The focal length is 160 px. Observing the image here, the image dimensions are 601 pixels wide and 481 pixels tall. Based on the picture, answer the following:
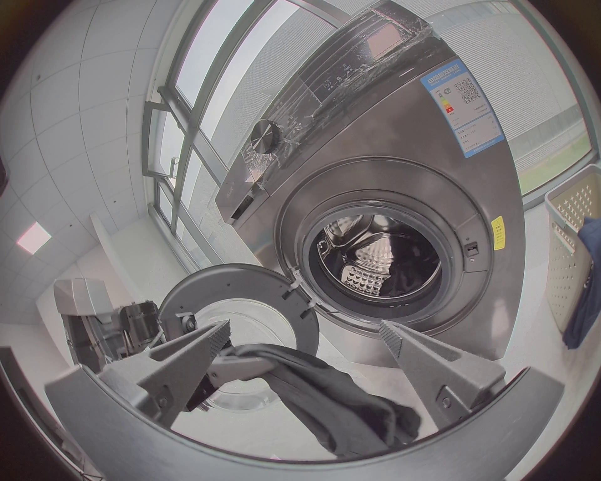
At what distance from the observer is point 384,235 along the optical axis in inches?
21.24

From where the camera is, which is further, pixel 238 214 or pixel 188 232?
pixel 188 232

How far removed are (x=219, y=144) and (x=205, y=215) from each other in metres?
1.102

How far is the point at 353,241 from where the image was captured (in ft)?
2.064

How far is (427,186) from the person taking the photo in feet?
0.582

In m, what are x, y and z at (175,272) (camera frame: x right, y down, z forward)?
(-2.741, 0.719, 2.980)

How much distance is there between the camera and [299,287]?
437 mm

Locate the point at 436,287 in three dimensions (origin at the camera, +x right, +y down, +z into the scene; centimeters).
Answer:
(28.7, 10.1, 27.6)

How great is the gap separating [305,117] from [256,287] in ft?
1.178

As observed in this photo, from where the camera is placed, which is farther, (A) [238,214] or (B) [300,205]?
(A) [238,214]

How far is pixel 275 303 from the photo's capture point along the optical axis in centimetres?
38.9

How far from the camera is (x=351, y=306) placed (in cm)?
41.4

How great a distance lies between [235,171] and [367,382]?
31.92 inches

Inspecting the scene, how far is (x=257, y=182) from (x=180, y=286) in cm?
29.4

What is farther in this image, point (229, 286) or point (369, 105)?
point (229, 286)

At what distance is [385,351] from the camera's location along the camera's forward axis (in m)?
0.413

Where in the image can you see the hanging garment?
[338, 401]

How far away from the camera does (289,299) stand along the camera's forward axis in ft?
1.316
